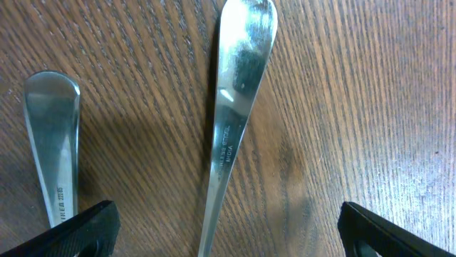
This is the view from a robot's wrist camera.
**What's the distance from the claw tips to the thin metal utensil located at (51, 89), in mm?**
Looks like 80 mm.

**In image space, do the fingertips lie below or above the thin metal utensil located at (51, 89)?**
In the photo, the fingertips are below the thin metal utensil located at (51, 89).

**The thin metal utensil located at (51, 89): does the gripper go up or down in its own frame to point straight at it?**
The gripper should go up.

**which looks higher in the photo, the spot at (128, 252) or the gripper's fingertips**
The gripper's fingertips are higher in the photo.

